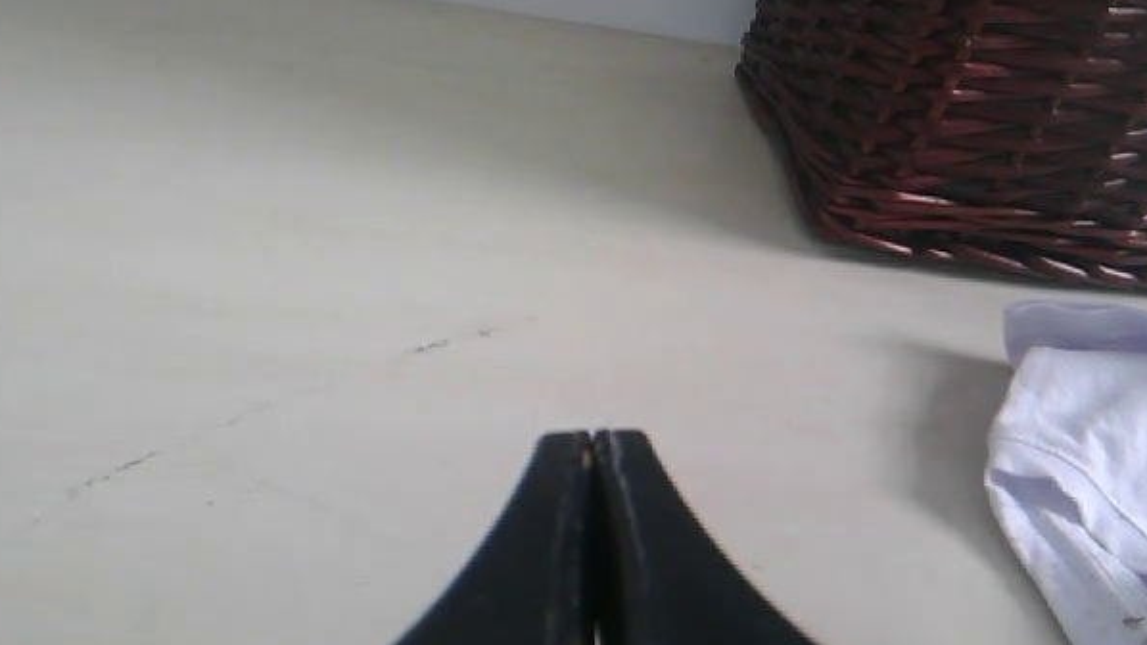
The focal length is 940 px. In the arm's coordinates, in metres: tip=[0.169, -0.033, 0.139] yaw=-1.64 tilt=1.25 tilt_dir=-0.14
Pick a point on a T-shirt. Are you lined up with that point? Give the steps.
T-shirt: at (1105, 482)
Spot straight below the gripper: below the picture
Offset right in the picture: about 0.234 m
Offset up in the picture: about 0.153 m
Picture right, in the arm's axes = (cos(yaw), sin(yaw)) = (cos(-1.64), sin(-1.64)) = (-0.069, -0.998)
Picture up, in the arm's axes = (-sin(yaw), cos(yaw)) = (0.998, -0.069)
Move = offset right * picture right + offset up * picture up = 0.234 * (-0.069, -0.998) + 0.153 * (0.998, -0.069) = (0.137, -0.244) m
Goal = tip + move = (0.169, -0.033) + (0.137, -0.244) = (0.306, -0.277) m
Length of the move = sqrt(0.137^2 + (-0.244)^2) = 0.280 m
Lined up (within 0.02 m)? 0.280 >= 0.02, so no
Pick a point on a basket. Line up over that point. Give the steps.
Basket: at (988, 45)
Spot straight below the gripper: below the picture
Offset right in the picture: about 0.193 m
Offset up in the picture: about 0.310 m
Picture right, in the arm's axes = (cos(yaw), sin(yaw)) = (cos(-1.64), sin(-1.64)) = (-0.069, -0.998)
Picture up, in the arm's axes = (-sin(yaw), cos(yaw)) = (0.998, -0.069)
Move = offset right * picture right + offset up * picture up = 0.193 * (-0.069, -0.998) + 0.310 * (0.998, -0.069) = (0.296, -0.214) m
Goal = tip + move = (0.169, -0.033) + (0.296, -0.214) = (0.465, -0.247) m
Length of the move = sqrt(0.296^2 + (-0.214)^2) = 0.365 m
Lined up to begin with (within 0.02 m)? 0.365 >= 0.02, so no
